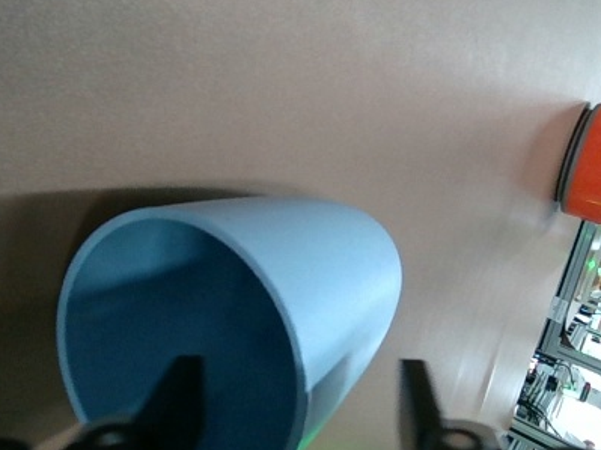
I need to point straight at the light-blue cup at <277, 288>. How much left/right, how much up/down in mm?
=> Left: 4 millimeters, then up: 41 millimeters.
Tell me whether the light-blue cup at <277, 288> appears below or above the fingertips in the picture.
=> Above.
